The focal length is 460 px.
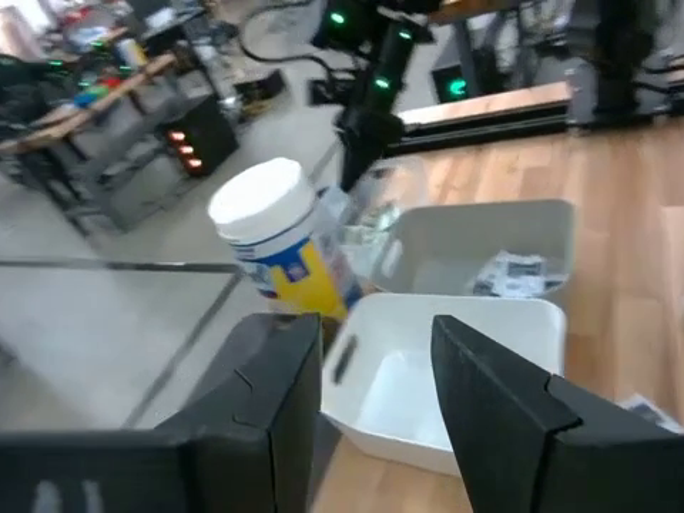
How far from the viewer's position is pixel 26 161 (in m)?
3.12

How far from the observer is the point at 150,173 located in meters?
4.02

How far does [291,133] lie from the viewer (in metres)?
3.58

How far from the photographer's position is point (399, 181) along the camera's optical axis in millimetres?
686

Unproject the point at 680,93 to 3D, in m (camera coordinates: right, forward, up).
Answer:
(0.464, 0.631, 0.224)

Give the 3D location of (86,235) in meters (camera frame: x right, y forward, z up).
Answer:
(-1.999, 3.573, 0.161)

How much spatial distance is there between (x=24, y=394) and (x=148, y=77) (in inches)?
89.56

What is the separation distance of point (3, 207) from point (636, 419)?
619.2 cm

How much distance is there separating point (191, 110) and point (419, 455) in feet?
11.32

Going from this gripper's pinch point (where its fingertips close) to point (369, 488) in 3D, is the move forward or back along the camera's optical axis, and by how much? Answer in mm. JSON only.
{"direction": "forward", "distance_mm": 290}

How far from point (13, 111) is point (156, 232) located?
1289 millimetres

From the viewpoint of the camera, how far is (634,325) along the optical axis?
42.4cm

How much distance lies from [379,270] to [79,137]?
3.66 metres

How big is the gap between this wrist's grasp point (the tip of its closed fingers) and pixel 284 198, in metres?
0.33

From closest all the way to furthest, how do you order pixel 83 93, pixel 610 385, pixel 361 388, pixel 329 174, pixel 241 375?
1. pixel 241 375
2. pixel 610 385
3. pixel 361 388
4. pixel 329 174
5. pixel 83 93

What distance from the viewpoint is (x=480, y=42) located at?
6.045 ft

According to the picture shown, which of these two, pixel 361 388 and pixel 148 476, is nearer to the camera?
pixel 148 476

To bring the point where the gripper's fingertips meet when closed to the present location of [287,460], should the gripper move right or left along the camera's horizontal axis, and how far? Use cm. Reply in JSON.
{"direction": "left", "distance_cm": 1.8}

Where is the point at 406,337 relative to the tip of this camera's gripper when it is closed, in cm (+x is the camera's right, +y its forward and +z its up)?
(5.8, 37.3, -6.4)

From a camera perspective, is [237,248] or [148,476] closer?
[148,476]

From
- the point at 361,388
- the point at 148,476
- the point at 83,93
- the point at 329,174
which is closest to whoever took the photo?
the point at 148,476

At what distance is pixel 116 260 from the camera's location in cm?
303.9

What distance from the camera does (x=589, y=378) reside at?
0.40m

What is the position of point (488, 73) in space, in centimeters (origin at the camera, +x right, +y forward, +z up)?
(61.2, 193.6, 76.7)

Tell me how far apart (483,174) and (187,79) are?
419.3cm

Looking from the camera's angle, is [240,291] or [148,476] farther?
[240,291]

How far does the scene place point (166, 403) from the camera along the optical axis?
5.921 ft
